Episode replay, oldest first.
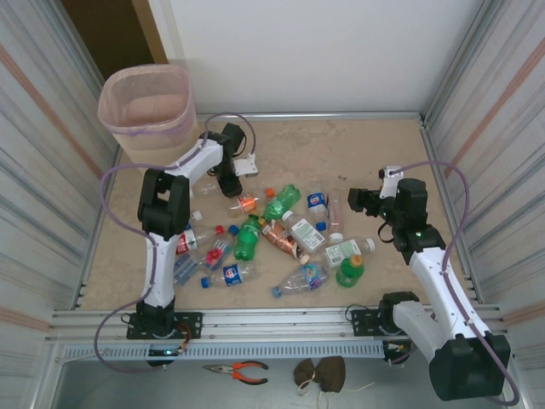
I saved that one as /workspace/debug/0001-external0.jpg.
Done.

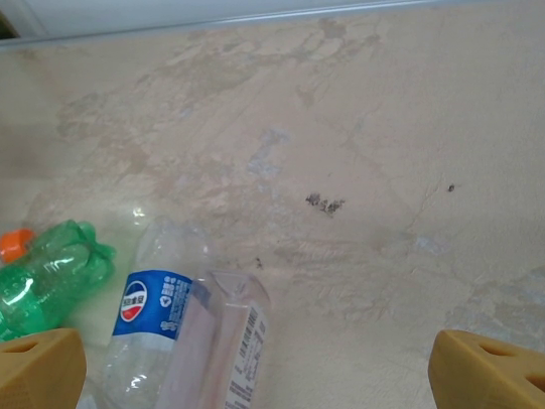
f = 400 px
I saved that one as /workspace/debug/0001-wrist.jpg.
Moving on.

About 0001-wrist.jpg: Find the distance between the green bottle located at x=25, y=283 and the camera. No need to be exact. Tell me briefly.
Approximately 27 cm.
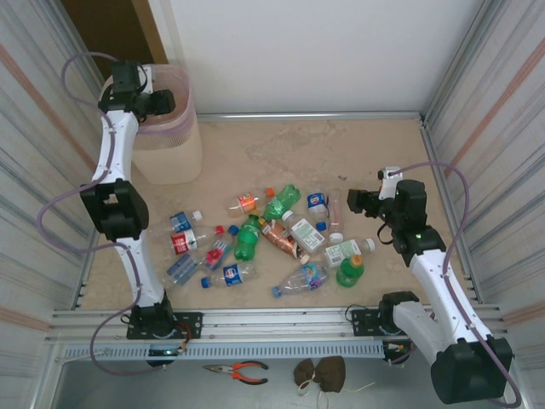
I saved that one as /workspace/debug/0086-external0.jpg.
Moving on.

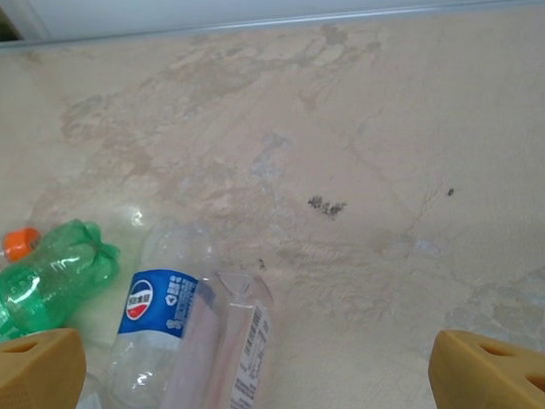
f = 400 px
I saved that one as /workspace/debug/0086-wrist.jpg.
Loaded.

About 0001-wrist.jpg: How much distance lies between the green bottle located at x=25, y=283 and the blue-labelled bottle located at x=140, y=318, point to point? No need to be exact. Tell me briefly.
Somewhere around 10 cm.
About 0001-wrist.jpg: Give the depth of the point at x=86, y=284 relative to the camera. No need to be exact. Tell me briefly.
The camera is 29 cm from the point at x=86, y=284.
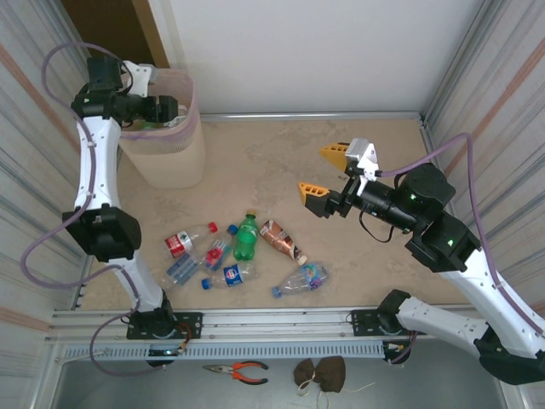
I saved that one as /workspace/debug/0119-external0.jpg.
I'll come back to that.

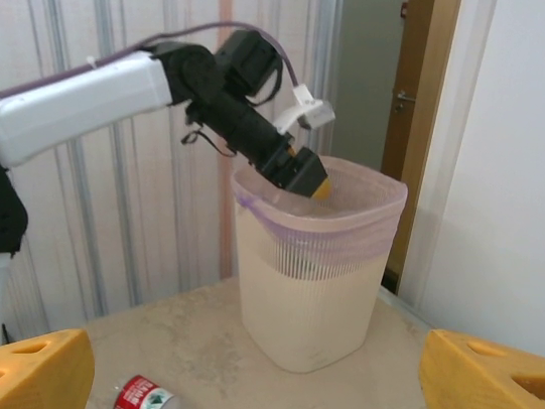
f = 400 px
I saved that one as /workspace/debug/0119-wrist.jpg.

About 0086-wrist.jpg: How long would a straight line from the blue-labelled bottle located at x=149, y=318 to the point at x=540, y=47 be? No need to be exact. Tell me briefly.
The distance is about 44 cm.
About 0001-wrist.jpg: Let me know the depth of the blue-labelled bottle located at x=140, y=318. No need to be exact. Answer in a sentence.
The camera is 25 cm from the blue-labelled bottle located at x=140, y=318.
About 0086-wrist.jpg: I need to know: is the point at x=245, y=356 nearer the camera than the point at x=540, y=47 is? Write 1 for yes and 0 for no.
1
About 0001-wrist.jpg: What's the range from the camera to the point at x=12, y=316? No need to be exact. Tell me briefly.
Estimated at 27 cm.
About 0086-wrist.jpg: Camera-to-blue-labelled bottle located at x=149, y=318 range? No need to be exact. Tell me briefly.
It's about 25 cm away.
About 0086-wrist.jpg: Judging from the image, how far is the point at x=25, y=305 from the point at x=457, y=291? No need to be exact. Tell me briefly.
Around 31 cm.
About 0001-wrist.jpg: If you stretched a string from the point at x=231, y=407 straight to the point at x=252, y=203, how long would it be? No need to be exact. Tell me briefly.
They're about 17 cm apart.
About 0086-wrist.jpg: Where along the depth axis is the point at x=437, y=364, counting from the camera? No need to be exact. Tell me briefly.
It's 9 cm away.
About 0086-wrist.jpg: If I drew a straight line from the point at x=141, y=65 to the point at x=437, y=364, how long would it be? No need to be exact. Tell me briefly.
Straight line: 52 cm.
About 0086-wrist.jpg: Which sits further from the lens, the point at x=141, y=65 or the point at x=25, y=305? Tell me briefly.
That would be the point at x=141, y=65.
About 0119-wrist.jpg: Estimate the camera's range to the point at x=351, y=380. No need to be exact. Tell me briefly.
Around 66 cm.
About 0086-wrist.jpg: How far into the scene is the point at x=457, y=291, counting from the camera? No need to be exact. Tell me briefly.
Estimated at 28 cm.
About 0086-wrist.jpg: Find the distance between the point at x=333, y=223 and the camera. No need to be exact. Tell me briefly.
It's 33 cm away.
